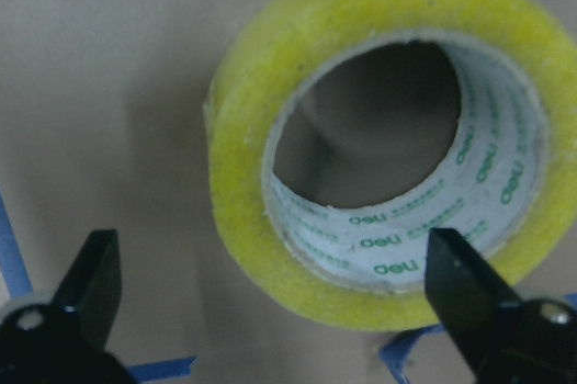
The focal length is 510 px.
| gap fingertips the tape at (341, 266) | 23 mm |
